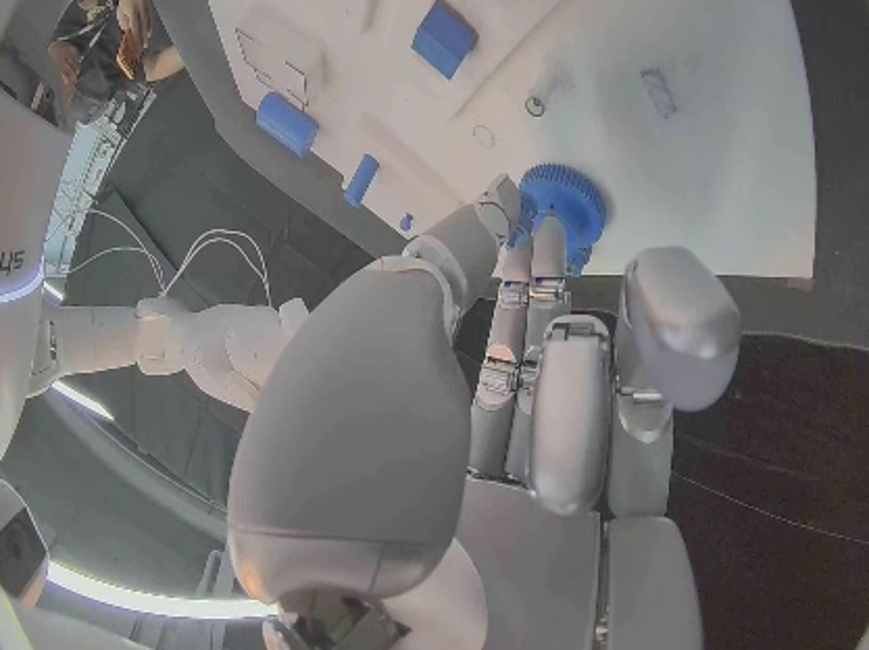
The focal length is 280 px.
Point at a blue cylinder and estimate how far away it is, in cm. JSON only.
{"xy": [367, 167], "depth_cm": 24.1}
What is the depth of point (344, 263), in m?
1.207
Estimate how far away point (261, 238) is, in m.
1.034
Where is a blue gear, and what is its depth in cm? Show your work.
Position in the image: (555, 188)
Edges: (533, 169), (593, 244)
Apparent size = sqrt((593 - 533)^2 + (244 - 169)^2) = 96 px
Real size ≈ 5.0 cm
Distance = focal length * real size / apparent size = 280 * 5.0 / 96 = 14.6 cm
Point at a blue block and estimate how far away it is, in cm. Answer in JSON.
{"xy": [444, 36], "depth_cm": 9.5}
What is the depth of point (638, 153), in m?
0.108
